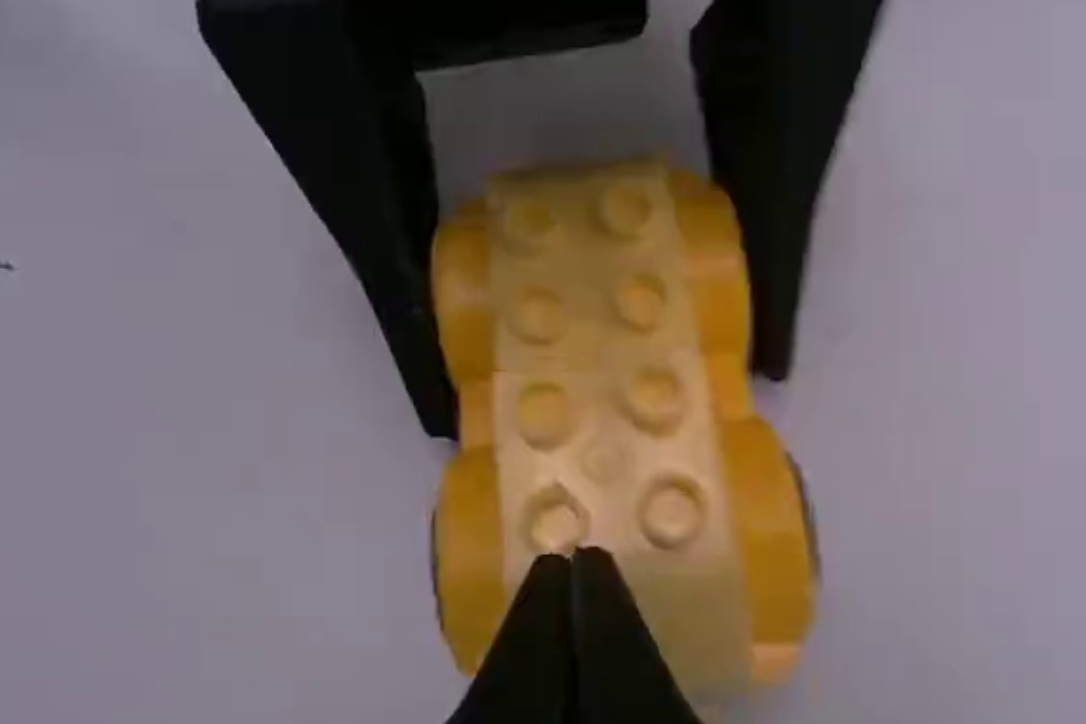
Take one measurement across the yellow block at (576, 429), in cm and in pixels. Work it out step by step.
Physical span ≈ 4.9 cm
Endpoints: (461, 431), (767, 428)
Span in the image = √((767 − 461)² + (431 − 428)²) = 306 px
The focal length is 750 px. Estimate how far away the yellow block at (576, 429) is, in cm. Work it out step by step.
Depth = focal length × physical span / span in the image = 750 × 4.9 / 306 = 12.0 cm
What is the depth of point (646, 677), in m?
0.062
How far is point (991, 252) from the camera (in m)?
0.165
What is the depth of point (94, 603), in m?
0.143
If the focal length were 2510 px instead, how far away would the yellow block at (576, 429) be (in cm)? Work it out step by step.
Depth = focal length × physical span / span in the image = 2510 × 4.9 / 306 = 40.2 cm
